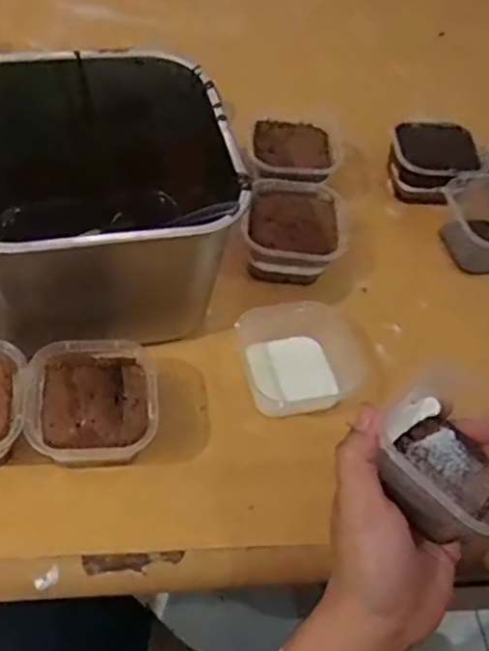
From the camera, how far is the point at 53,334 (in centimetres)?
41.7

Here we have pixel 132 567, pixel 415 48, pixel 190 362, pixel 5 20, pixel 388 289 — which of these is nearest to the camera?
pixel 132 567

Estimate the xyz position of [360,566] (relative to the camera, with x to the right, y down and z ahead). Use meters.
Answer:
(0.054, 0.113, 0.310)

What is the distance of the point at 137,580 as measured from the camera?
0.377m

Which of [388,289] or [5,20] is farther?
[5,20]

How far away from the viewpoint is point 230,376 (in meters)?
0.462

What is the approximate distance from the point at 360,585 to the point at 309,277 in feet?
0.844

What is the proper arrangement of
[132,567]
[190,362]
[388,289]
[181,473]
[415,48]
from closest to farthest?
[132,567] < [181,473] < [190,362] < [388,289] < [415,48]

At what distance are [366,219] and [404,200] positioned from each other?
0.186 ft

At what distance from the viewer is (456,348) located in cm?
50.5

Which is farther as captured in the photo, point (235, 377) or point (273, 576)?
point (235, 377)

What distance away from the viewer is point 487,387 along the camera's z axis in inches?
19.06

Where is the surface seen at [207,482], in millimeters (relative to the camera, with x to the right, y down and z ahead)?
(-24, 102, 418)

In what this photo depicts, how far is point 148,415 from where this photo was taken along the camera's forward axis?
387mm

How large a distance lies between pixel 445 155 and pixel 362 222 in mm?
111

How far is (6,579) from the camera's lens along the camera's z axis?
364mm

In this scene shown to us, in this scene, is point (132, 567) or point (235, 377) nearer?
point (132, 567)

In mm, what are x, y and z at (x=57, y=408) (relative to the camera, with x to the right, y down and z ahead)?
(-113, 51, 383)

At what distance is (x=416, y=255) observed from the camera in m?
0.541

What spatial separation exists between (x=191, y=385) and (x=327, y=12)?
503 mm

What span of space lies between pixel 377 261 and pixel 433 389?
11.2 centimetres

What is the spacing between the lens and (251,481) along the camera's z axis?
1.389 feet

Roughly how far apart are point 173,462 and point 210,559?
0.213ft
